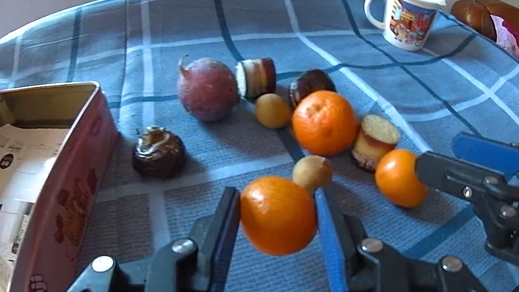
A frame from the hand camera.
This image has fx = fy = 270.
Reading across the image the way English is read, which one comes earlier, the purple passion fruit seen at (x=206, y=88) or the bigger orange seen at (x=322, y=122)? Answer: the purple passion fruit
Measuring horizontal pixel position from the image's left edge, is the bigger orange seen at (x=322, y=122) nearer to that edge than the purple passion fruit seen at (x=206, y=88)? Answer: no
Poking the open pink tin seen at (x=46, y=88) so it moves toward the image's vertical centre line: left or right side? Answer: left
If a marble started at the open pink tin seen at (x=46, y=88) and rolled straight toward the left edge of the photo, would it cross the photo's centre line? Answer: no
